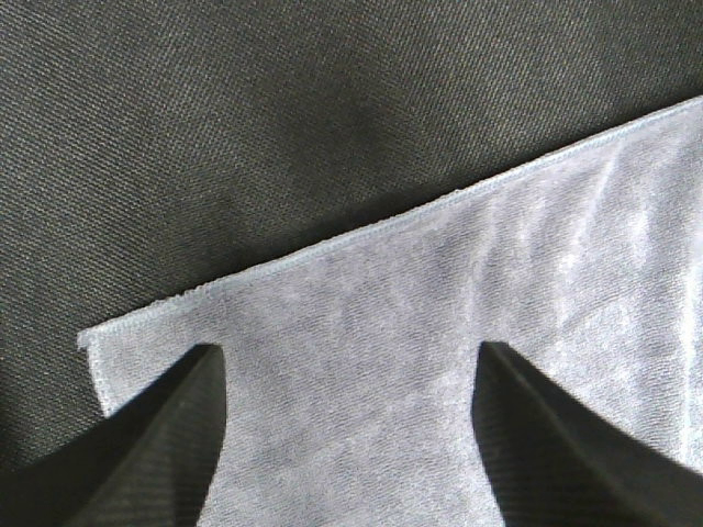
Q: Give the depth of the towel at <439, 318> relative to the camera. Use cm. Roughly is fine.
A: Maybe 23 centimetres.
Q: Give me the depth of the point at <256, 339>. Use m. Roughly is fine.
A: About 0.22 metres from the camera.
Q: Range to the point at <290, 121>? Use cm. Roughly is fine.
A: Close to 22 centimetres.
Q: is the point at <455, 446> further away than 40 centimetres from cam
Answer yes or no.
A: no
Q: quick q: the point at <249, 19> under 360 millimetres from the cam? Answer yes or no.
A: yes
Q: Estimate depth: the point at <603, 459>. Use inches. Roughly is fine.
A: It's about 3 inches away.
